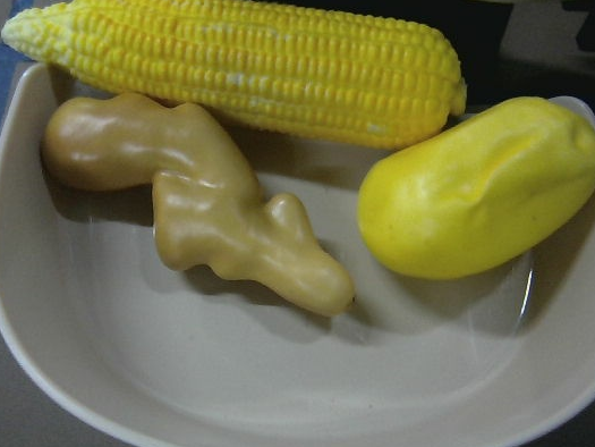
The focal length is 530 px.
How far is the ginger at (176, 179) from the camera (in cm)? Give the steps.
Actual size ≈ 12.8 cm
Opposite edges: (72, 100), (344, 309)
Apparent size = √((344 − 72)² + (309 − 100)²) = 343 px
Depth = focal length × actual size ÷ apparent size = 530 × 12.8 ÷ 343 = 19.8 cm
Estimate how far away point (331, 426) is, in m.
0.197
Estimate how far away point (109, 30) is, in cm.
19.1
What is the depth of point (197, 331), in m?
0.208
